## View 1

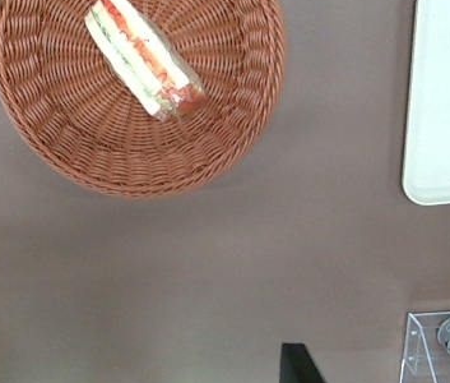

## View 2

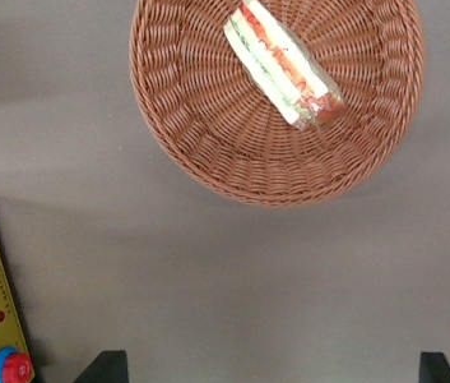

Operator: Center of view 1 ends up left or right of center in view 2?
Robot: right
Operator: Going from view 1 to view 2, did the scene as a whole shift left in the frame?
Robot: no
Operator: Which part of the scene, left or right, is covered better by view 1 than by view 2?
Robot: right
